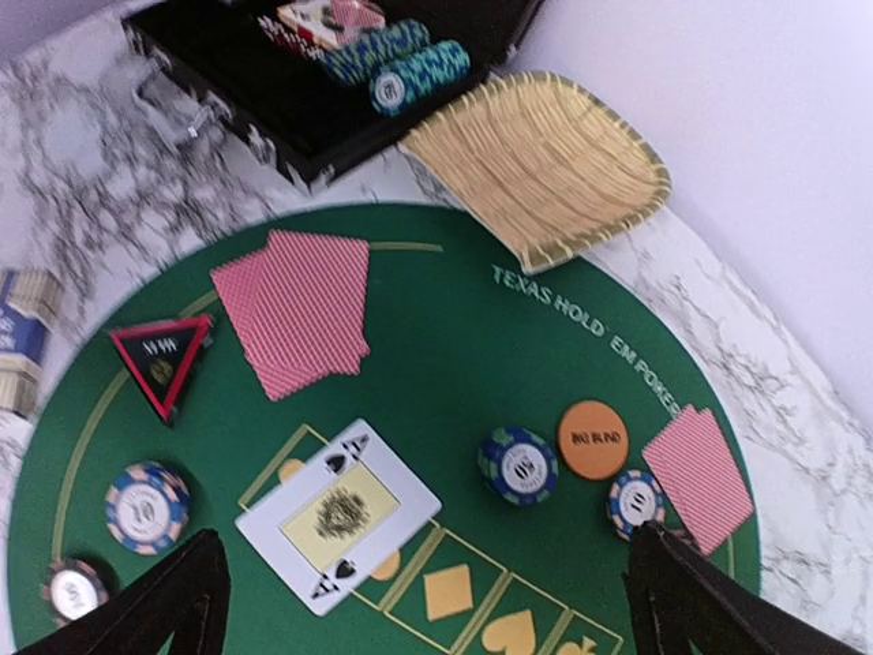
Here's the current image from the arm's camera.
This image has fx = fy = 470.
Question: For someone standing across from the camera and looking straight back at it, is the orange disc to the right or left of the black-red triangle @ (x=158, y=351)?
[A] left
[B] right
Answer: A

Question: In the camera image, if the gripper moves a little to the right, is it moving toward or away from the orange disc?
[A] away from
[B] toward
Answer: B

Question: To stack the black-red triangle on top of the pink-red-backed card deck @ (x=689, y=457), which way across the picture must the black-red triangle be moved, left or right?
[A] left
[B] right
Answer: B

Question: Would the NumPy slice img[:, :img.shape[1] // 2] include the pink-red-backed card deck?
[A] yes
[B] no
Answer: B

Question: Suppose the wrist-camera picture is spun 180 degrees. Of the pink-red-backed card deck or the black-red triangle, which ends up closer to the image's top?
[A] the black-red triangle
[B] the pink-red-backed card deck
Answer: B

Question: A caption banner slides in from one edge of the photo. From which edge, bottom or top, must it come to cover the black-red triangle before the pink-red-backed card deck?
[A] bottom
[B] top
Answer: B

